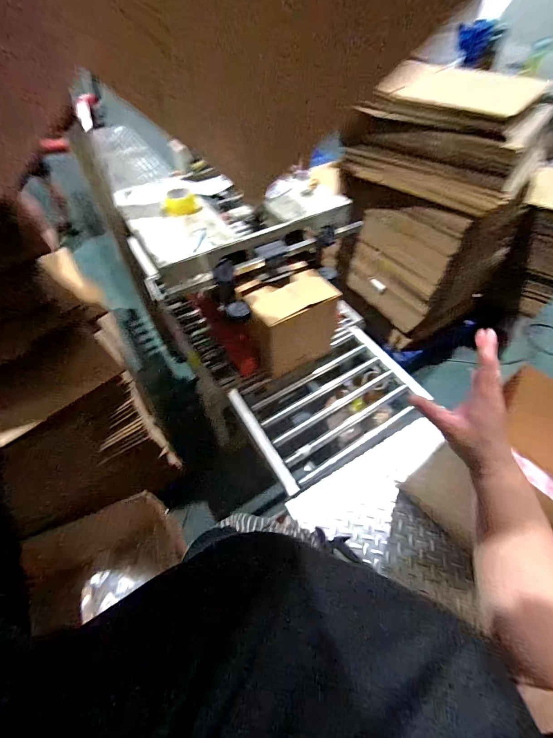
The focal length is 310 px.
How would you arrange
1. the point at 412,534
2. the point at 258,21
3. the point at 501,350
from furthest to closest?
the point at 501,350, the point at 258,21, the point at 412,534

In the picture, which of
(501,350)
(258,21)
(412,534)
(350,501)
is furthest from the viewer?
(501,350)

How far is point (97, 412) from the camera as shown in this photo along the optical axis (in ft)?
2.66

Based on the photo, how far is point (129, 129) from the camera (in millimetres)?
2167

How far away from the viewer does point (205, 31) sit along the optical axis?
1068 millimetres

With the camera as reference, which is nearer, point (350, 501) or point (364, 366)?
point (350, 501)

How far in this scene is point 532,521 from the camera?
0.32 meters

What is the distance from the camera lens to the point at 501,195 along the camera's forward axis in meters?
1.06

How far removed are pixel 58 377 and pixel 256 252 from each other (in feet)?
2.06

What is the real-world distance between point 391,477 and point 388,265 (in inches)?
38.21

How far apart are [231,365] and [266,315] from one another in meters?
0.28

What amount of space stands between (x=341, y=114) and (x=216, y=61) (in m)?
0.50

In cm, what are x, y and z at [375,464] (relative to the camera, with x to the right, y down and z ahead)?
(32.2, 31.3, 101.1)

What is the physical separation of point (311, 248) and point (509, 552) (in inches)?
36.81

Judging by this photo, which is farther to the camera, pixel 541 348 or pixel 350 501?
pixel 541 348

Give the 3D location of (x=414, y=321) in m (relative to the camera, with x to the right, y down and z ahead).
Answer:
(0.640, -0.218, 1.440)

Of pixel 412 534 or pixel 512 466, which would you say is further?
pixel 412 534

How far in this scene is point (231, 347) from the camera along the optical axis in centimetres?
110.8

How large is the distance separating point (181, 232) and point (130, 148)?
1817mm

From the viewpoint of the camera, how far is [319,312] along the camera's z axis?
3.527 ft

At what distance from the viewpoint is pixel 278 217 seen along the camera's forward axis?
102.6 centimetres

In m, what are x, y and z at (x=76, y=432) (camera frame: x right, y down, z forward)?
(-0.494, 0.158, 0.780)

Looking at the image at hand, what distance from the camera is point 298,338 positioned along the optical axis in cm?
108.9
